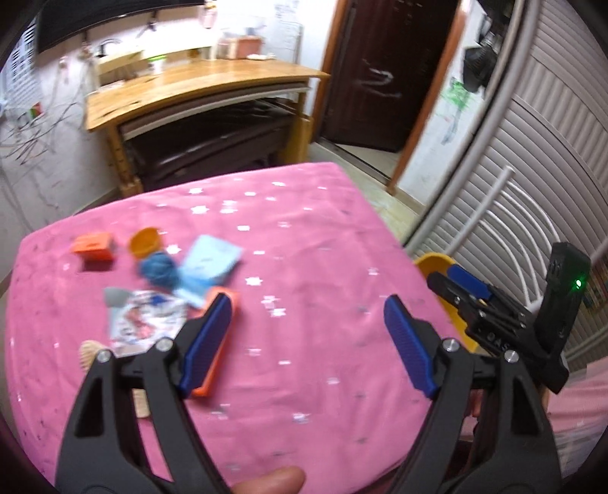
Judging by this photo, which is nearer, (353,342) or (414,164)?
(353,342)

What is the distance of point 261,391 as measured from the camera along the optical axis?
6.11 inches

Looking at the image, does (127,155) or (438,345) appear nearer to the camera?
(438,345)

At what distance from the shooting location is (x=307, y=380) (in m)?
0.168

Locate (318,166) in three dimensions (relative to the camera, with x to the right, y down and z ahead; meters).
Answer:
(0.016, -0.115, 0.356)

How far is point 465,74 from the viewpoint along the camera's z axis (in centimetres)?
53.9

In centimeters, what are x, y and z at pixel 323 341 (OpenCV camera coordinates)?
(1.4, 9.0, 19.3)

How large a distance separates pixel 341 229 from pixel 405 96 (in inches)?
80.59

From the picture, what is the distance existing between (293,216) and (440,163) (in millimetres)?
1411

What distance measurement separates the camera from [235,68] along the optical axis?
873mm

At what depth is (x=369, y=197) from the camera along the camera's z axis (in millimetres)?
1614

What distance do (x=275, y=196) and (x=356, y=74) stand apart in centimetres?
179.5

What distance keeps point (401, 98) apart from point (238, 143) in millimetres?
1566

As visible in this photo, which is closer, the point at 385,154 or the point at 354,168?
the point at 354,168

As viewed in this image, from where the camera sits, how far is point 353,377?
175mm

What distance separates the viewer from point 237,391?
0.496 feet

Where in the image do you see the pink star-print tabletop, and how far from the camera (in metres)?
[304,266], 0.241 metres

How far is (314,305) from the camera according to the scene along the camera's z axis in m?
0.215
